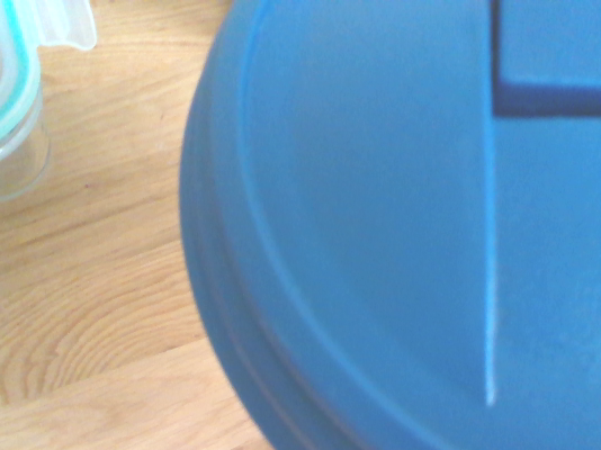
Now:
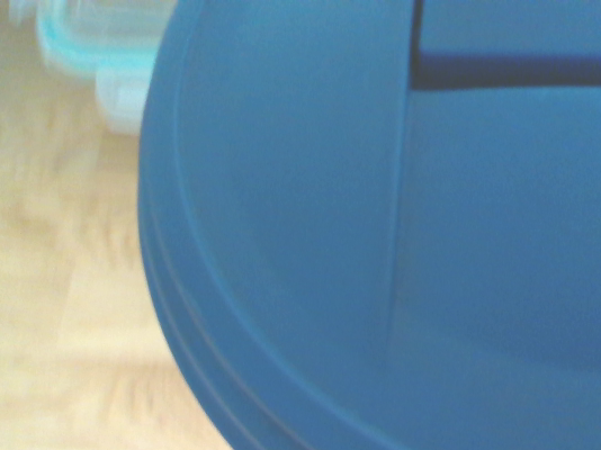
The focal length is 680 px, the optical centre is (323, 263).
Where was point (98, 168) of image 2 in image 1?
out of view
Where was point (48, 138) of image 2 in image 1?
out of view
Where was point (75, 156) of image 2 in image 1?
out of view
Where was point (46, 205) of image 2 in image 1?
out of view
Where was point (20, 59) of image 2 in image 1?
out of view
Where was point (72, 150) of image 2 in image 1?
out of view
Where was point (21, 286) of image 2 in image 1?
out of view
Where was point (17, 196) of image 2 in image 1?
out of view
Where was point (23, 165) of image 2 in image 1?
out of view
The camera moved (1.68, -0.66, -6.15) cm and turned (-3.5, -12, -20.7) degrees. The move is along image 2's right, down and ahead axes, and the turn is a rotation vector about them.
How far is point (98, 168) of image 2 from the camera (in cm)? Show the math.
Match in image 1: out of view, so can't triangulate
Depth ≈ 39.2 cm
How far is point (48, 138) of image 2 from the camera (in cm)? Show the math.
Match in image 1: out of view, so can't triangulate
Depth ≈ 40.1 cm
